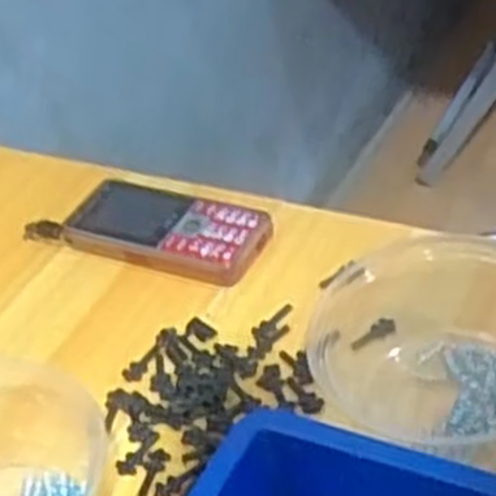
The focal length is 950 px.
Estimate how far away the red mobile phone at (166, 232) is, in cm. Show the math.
Edge pixels: (76, 206), (260, 252)
True span parallel to the image plane ~ 12.1 cm
Span in the image = sqrt((260 - 76)**2 + (252 - 206)**2) = 190 px
Distance from the camera = focal length * true span / span in the image = 950 * 12.1 / 190 = 60.5 cm
